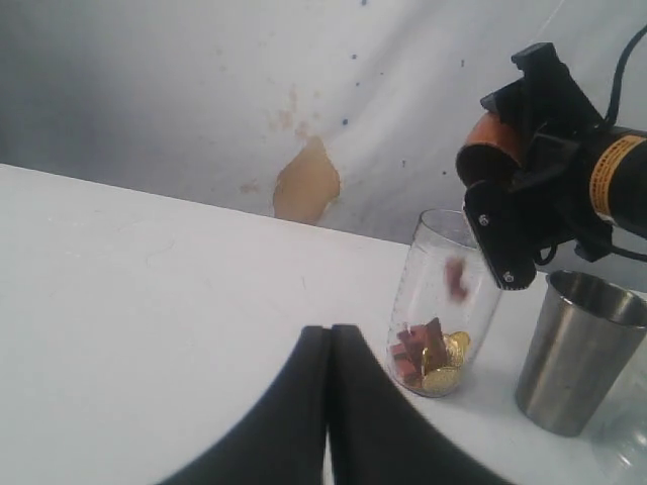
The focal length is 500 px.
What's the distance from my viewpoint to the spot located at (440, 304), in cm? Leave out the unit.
40
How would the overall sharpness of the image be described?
Slightly soft, with limited fine detail
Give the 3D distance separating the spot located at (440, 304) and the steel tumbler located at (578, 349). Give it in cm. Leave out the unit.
11
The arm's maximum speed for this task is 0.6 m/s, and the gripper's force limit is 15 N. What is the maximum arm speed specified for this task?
The maximum arm speed is 0.6 m/s.
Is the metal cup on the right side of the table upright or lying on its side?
The metal cup is standing upright.
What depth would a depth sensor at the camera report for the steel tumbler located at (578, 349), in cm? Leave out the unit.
40
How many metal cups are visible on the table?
There is one metal cup visible on the table.
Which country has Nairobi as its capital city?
Kenya
